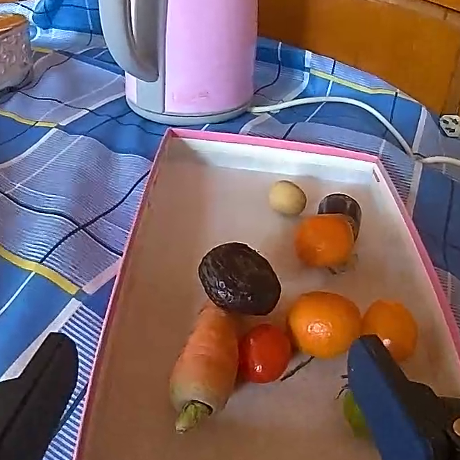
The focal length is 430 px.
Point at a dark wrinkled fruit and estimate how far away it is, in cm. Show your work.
Position in the image: (239, 278)
Opposite edges: (206, 254), (273, 308)
Apparent size = √((273 - 206)² + (308 - 254)²) = 86 px
Physical size ≈ 4.4 cm
Distance from the camera = focal length · physical size / apparent size = 430 · 4.4 / 86 = 22.0 cm
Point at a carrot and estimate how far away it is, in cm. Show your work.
Position in the image: (206, 359)
Opposite edges: (177, 358), (234, 387)
Apparent size = √((234 - 177)² + (387 - 358)²) = 64 px
Physical size ≈ 2.9 cm
Distance from the camera = focal length · physical size / apparent size = 430 · 2.9 / 64 = 19.5 cm
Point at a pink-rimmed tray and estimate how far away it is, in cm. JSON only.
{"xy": [144, 216], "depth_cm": 27.9}
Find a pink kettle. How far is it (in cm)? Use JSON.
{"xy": [184, 2], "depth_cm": 35.2}
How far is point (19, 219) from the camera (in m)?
0.29
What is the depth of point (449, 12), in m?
0.45
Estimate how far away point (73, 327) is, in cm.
22.2
